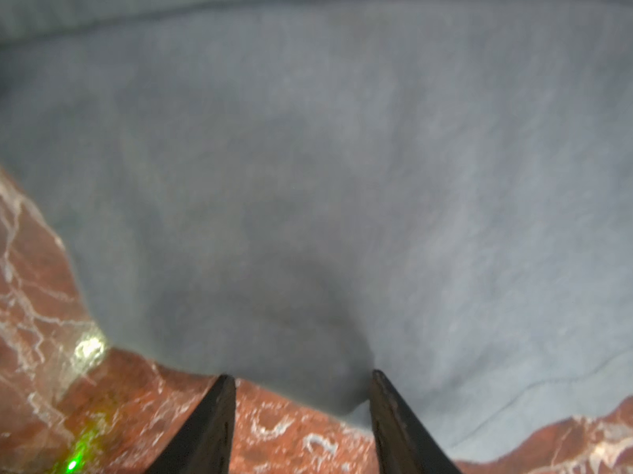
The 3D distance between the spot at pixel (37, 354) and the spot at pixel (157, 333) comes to 47 millimeters.
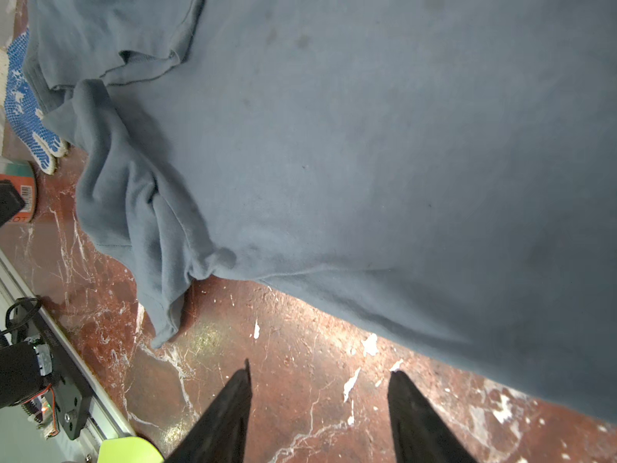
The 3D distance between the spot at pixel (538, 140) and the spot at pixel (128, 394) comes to 379 millimeters.
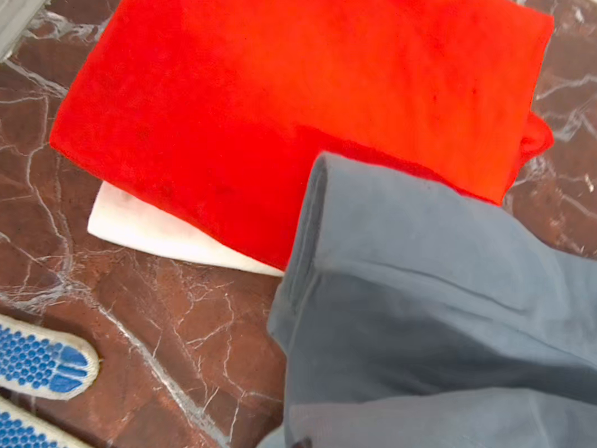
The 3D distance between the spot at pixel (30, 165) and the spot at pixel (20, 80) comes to 56 millimeters.
